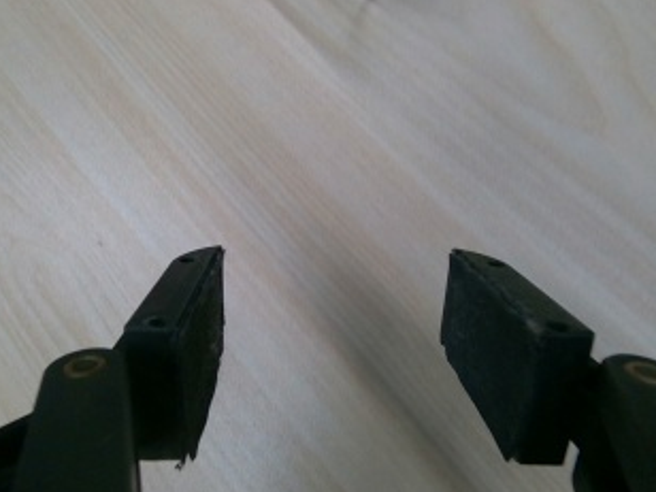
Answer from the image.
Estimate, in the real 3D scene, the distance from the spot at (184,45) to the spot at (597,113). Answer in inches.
5.3 in or so.

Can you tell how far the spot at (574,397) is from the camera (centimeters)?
Around 7.2 cm.

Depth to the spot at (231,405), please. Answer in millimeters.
It's roughly 149 mm from the lens.

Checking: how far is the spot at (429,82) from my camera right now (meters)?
It's roughly 0.151 m from the lens.

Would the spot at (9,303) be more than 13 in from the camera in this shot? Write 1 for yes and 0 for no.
0

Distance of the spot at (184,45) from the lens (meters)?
Approximately 0.158 m.

